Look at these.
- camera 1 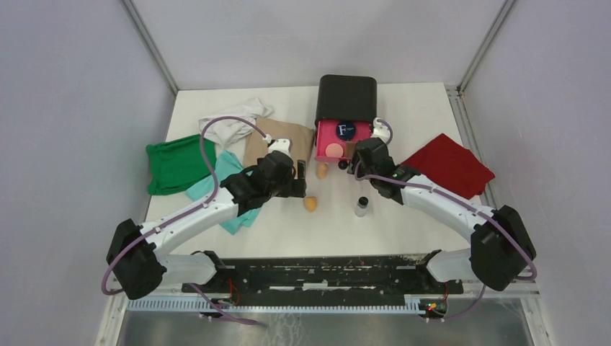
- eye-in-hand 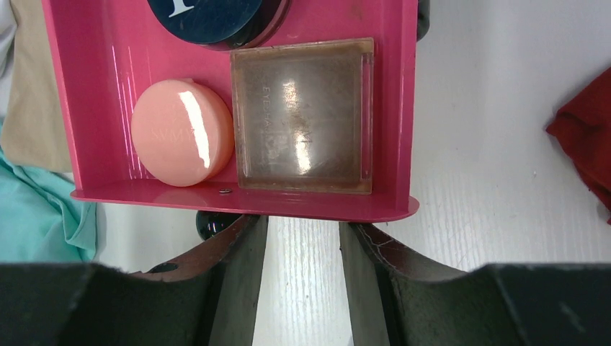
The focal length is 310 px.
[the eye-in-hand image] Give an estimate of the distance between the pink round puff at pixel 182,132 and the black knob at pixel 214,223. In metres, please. 0.073 meters
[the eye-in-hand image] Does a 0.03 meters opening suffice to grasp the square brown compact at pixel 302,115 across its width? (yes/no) no
